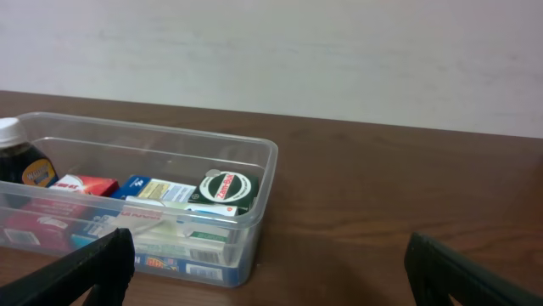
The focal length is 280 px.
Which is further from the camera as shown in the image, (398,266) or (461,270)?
(398,266)

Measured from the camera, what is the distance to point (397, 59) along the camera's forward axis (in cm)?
54.6

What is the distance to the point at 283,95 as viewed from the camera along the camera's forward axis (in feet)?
1.970

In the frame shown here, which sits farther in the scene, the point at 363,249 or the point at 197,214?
the point at 363,249

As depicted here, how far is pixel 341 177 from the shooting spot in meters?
0.424

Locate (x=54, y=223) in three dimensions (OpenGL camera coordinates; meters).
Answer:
(-0.200, -0.067, -0.255)

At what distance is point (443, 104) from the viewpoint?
58.3 centimetres

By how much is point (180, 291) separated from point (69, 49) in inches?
24.67

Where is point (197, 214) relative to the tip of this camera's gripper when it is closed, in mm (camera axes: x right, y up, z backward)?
(-57, -15, -125)

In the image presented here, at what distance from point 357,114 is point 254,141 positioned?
14.42 inches

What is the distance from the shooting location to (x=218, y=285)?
0.261 meters

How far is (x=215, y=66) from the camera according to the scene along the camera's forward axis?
0.577 m

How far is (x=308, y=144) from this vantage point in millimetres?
505

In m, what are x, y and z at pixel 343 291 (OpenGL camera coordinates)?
(0.071, -0.134, -0.263)

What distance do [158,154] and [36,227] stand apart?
0.443ft

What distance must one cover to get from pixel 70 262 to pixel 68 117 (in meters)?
0.337

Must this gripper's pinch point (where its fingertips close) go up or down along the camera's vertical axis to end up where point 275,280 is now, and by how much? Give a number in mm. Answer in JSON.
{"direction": "down", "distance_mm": 92}

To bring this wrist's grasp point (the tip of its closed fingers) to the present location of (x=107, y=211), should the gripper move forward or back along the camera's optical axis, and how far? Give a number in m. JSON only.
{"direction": "forward", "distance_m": 0.138}

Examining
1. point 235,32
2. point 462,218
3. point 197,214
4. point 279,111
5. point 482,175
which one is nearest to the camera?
point 197,214

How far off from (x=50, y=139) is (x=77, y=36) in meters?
0.381

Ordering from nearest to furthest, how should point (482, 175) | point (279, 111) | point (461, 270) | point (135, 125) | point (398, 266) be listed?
point (461, 270)
point (398, 266)
point (135, 125)
point (482, 175)
point (279, 111)

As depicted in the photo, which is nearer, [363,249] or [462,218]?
[363,249]

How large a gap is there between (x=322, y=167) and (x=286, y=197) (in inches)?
3.95

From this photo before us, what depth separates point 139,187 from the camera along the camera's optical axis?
32.2 cm

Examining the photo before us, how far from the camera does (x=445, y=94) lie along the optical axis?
0.571 metres

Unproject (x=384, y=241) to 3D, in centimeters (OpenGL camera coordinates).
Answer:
(13.4, -10.4, -31.8)

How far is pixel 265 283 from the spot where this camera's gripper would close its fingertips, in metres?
0.196
